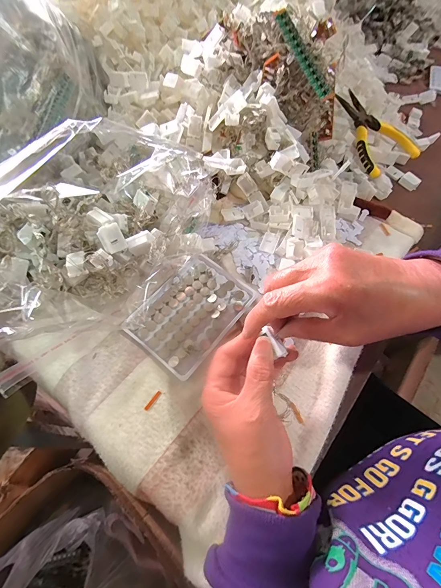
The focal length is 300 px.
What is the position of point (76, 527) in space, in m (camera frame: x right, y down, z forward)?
(-0.260, 0.422, 0.550)

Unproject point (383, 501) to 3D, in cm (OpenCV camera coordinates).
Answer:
(13.1, 16.6, 24.4)

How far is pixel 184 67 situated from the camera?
39.5 centimetres

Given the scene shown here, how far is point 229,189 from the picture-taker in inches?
16.33

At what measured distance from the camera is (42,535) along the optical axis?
545mm

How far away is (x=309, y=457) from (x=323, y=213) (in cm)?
29.1

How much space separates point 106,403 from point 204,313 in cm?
13.3

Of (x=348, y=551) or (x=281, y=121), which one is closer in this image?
(x=348, y=551)

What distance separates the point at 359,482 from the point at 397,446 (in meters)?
0.05

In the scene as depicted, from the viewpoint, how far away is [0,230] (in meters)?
0.29

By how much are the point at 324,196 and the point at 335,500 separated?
339mm

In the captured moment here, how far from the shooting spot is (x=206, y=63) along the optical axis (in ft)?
1.31

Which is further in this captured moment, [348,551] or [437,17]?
[437,17]

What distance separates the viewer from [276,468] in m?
0.23

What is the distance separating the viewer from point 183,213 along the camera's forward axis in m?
0.38

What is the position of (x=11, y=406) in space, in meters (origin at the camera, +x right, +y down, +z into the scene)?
(-0.261, 0.141, 0.380)

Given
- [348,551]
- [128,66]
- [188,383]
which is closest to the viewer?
[348,551]

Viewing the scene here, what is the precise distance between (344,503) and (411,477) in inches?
2.28

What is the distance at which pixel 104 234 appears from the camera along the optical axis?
0.954ft

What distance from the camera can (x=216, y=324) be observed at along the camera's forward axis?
0.33m

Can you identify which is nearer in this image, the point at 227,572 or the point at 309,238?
the point at 227,572

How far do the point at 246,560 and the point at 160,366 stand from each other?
0.17m

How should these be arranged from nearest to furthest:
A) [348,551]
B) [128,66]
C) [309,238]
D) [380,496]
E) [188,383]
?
1. [348,551]
2. [380,496]
3. [188,383]
4. [309,238]
5. [128,66]
